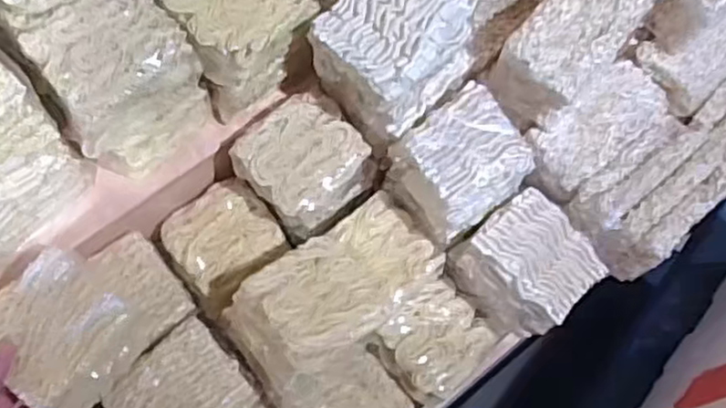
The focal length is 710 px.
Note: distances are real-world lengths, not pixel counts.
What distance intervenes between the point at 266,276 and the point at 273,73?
0.205 meters

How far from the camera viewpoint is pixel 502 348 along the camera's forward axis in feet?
2.881

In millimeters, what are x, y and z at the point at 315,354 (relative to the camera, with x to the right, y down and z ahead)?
(-45, 140, 659)

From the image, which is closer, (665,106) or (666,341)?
(665,106)

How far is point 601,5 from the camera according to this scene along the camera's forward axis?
0.728m

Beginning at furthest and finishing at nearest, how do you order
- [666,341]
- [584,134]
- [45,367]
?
[666,341]
[584,134]
[45,367]

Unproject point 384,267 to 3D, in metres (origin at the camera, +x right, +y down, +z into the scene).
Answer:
(0.023, 0.069, 0.768)

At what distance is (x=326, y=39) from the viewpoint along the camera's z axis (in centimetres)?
65.3

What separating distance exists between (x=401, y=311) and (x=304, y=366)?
19.2 cm

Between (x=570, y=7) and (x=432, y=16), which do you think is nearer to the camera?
(x=432, y=16)

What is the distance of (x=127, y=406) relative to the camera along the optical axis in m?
0.688

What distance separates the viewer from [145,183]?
2.430 feet

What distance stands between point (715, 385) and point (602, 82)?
34.2 cm

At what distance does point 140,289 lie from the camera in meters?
0.733

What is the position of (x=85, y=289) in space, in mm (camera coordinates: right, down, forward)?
(-251, 77, 634)

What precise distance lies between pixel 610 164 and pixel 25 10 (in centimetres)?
60.8

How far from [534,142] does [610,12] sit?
15.7 cm

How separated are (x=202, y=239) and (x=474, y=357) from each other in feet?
1.102

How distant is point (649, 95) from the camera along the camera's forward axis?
2.687 feet

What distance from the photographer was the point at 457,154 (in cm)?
70.8

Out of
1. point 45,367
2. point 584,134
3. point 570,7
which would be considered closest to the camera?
point 45,367

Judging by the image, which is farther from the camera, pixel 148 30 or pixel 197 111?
pixel 197 111

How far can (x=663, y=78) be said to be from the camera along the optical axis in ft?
2.673
